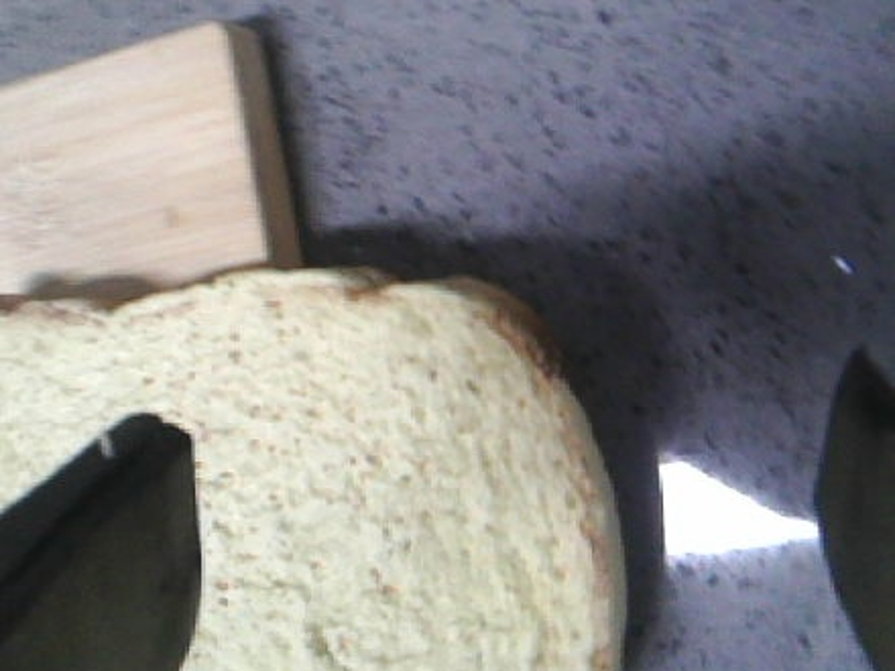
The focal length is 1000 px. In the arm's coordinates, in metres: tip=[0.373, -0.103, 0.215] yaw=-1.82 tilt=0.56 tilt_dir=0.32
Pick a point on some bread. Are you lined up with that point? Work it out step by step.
Bread: at (413, 558)
Going straight down, the gripper lands at: (662, 397)
Gap right in the picture: about -0.044 m
Gap up in the picture: about -0.029 m
Picture right, in the arm's axes = (cos(yaw), sin(yaw)) = (cos(-1.82), sin(-1.82)) = (-0.247, -0.969)
Picture up, in the arm's axes = (-sin(yaw), cos(yaw)) = (0.969, -0.247)
Move = gap right * picture right + gap up * picture up = -0.044 * (-0.247, -0.969) + (-0.029) * (0.969, -0.247) = (-0.017, 0.050) m
New position = tip + move = (0.373, -0.103) + (-0.017, 0.050) = (0.356, -0.053) m
Distance to move = sqrt((-0.017)^2 + 0.050^2) = 0.053 m
Lined up (within 0.02 m)? 0.053 >= 0.02, so no
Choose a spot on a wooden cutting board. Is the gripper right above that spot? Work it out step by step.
Wooden cutting board: at (129, 167)
Going straight down, the gripper lands at: (662, 397)
Gap right in the picture: about -0.120 m
Gap up in the picture: about 0.055 m
Picture right, in the arm's axes = (cos(yaw), sin(yaw)) = (cos(-1.82), sin(-1.82)) = (-0.247, -0.969)
Picture up, in the arm's axes = (-sin(yaw), cos(yaw)) = (0.969, -0.247)
Move = gap right * picture right + gap up * picture up = -0.120 * (-0.247, -0.969) + 0.055 * (0.969, -0.247) = (0.083, 0.103) m
New position = tip + move = (0.373, -0.103) + (0.083, 0.103) = (0.456, 0.000) m
Distance to move = sqrt(0.083^2 + 0.103^2) = 0.132 m
Lined up (within 0.02 m)? 0.132 >= 0.02, so no
